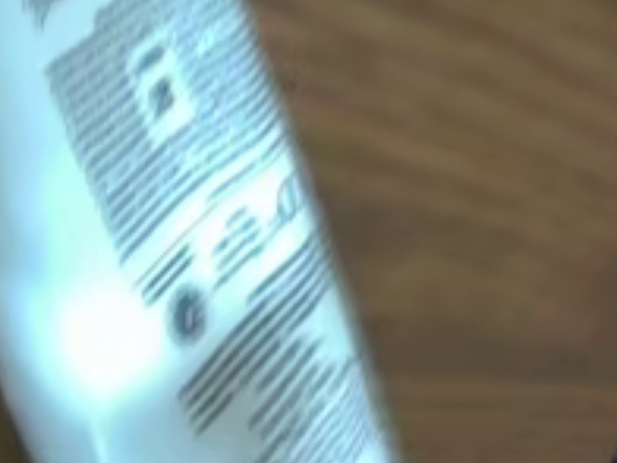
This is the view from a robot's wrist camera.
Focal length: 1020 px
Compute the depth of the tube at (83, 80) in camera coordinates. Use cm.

Looks like 12.1cm.

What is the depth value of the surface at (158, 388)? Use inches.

5.4in, roughly.

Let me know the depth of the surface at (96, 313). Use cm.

Its depth is about 12.9cm.

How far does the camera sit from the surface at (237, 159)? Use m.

Around 0.141m.

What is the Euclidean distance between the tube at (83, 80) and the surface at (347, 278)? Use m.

About 0.093m.

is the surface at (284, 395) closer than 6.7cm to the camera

no

